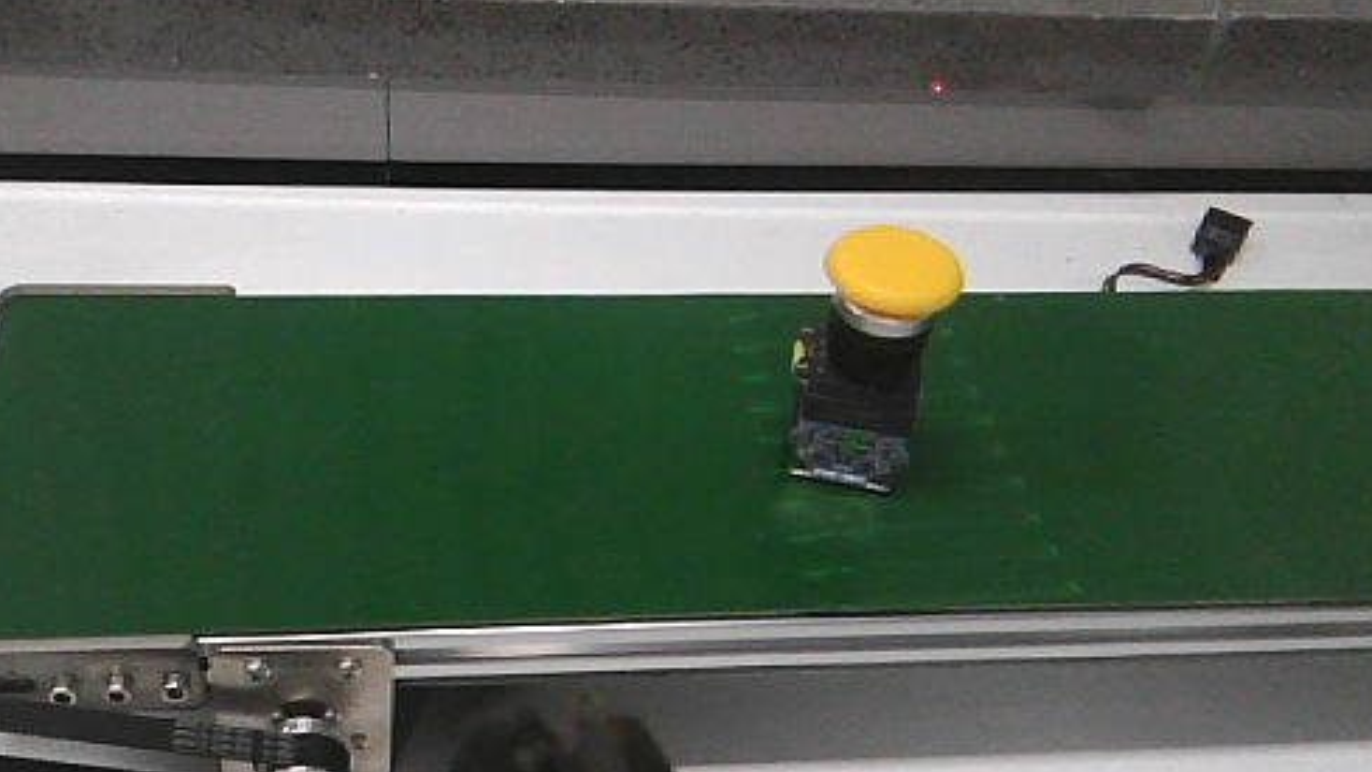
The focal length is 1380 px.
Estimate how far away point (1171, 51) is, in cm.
63.6
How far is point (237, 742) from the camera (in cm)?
37.1
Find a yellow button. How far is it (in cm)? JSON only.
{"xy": [896, 273], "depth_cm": 39.8}
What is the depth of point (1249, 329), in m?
0.505
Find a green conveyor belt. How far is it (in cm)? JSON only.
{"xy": [186, 464], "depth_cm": 41.7}
